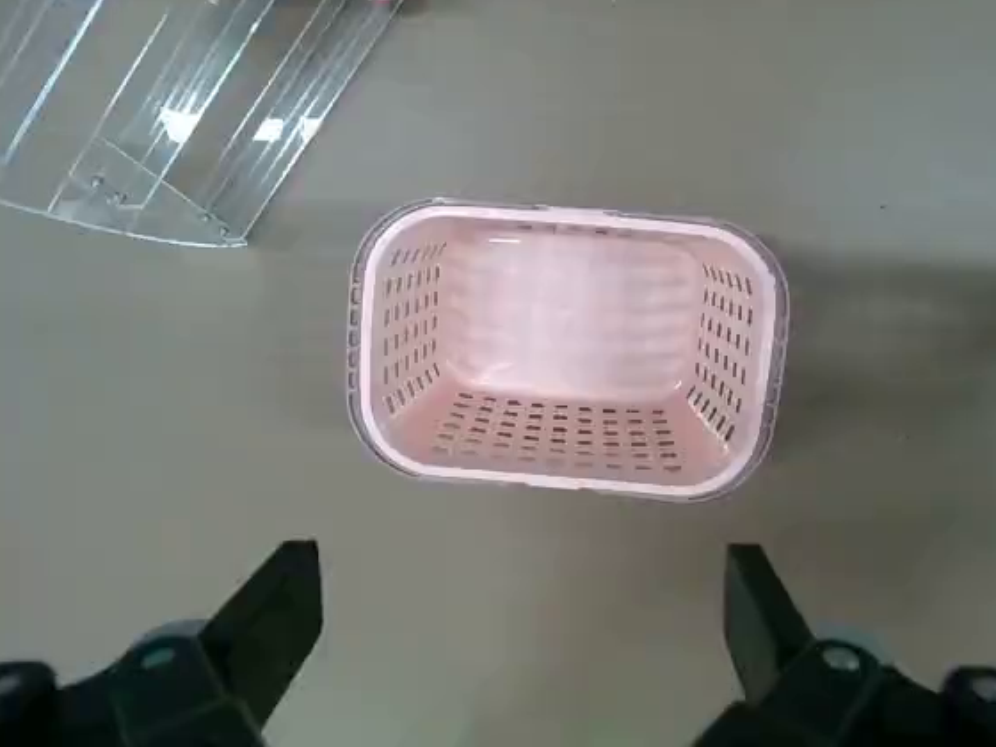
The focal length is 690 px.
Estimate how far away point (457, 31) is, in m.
0.605
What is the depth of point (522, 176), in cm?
62.7
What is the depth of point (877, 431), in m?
0.663
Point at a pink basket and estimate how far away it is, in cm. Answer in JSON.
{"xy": [557, 347], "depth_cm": 64.8}
